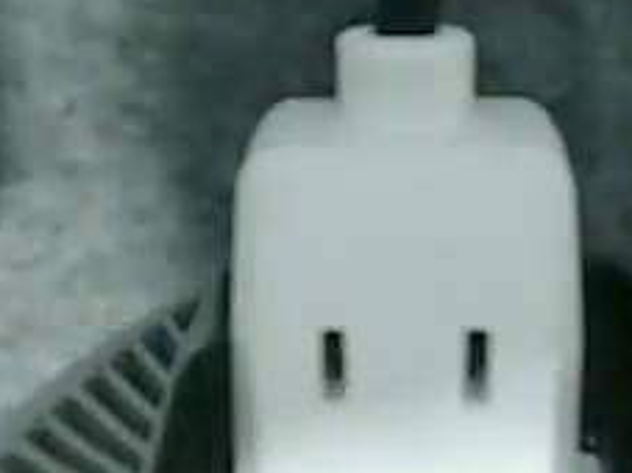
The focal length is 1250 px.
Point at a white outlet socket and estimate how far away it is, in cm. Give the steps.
Pixel: (405, 274)
Opposite edges: (232, 345), (583, 345)
Span in the image = 583 - 232 = 351 px
Physical span ≈ 2.9 cm
Depth = focal length × physical span / span in the image = 1250 × 2.9 / 351 = 10.3 cm
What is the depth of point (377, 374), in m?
0.104
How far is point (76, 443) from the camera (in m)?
0.100
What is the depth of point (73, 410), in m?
0.104
